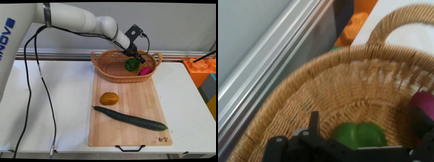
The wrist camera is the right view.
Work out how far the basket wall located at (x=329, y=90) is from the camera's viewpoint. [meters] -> 0.277 meters from the camera.
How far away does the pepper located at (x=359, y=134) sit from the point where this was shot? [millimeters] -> I'd say 211 millimeters.
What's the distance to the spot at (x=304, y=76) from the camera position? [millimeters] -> Approximately 255 millimeters.
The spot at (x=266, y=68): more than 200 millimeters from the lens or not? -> yes
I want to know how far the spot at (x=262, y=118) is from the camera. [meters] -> Roughly 0.226 meters from the viewpoint.
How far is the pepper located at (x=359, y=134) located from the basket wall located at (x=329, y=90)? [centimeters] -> About 8.3 centimeters.
